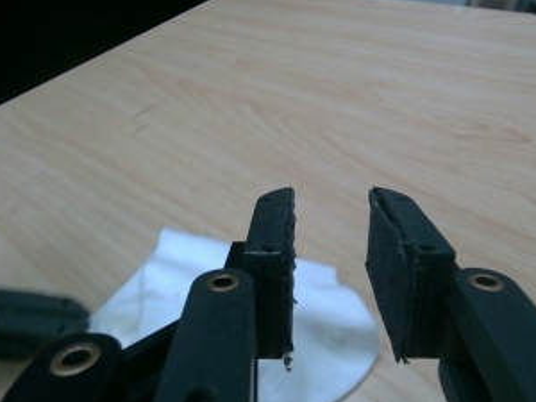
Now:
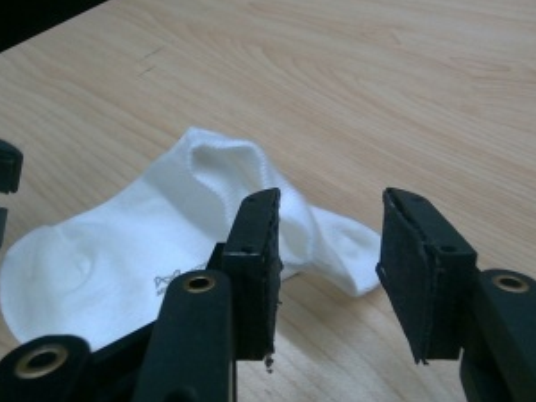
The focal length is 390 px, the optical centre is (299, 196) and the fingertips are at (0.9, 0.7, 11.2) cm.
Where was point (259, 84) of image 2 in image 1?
[251, 144]
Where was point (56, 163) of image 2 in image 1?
[49, 229]
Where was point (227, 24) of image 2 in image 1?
[217, 81]
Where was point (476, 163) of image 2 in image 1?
[463, 224]
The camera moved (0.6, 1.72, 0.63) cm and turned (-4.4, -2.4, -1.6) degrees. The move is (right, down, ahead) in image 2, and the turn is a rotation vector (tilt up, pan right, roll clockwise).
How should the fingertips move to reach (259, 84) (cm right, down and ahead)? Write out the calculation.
Same point in image 1: (251, 144)
Lens distortion: small
With the camera's turn undone = (251, 144) rotated by (4.4, 2.4, 1.6) degrees = (269, 112)
Shift in y = 112 − 84 = 28 px
Pixels from centre = 112 − 196 = -84 px
Depth = (focal length × move down − pixels from centre × move ahead) ÷ shift = (390 × 1.72 − (-84) × 0.63) ÷ 28 = (670.8 − (-52.92)) ÷ 28 = 723.72 ÷ 28 = 25.8 cm
Right of the camera = (x − centre x) × depth ÷ focal length = (259 − 299) × 25.8 ÷ 390 = -2.6 cm
Down from the camera = (y − centre y) × depth ÷ focal length = (84 − 196) × 25.8 ÷ 390 = -7.4 cm
From the fingertips = (right, down, depth) − fingertips = (-2.6, -7.4, 25.8) − (0.9, 0.7, 11.2) = (-3.5, -8.1, 14.6) cm
Would closing now pinch that exact spot? no
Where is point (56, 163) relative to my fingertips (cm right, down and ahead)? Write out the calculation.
Same point in image 1: (49, 229)
Lens distortion: small
With the camera's turn undone = (49, 229) rotated by (4.4, 2.4, 1.6) degrees = (72, 192)
Shift in y = 192 − 163 = 29 px
Pixels from centre = 192 − 196 = -4 px
Depth = (focal length × move down − pixels from centre × move ahead) ÷ shift = (390 × 1.72 − (-4) × 0.63) ÷ 29 = (670.8 − (-2.52)) ÷ 29 = 673.32 ÷ 29 = 23.2 cm
Right of the camera = (x − centre x) × depth ÷ focal length = (56 − 299) × 23.2 ÷ 390 = -14.5 cm
Down from the camera = (y − centre y) × depth ÷ focal length = (163 − 196) × 23.2 ÷ 390 = -2.0 cm
From the fingertips = (right, down, depth) − fingertips = (-14.5, -2.0, 23.2) − (0.9, 0.7, 11.2) = (-15.4, -2.7, 12.0) cm
Would closing now pinch that exact spot? no
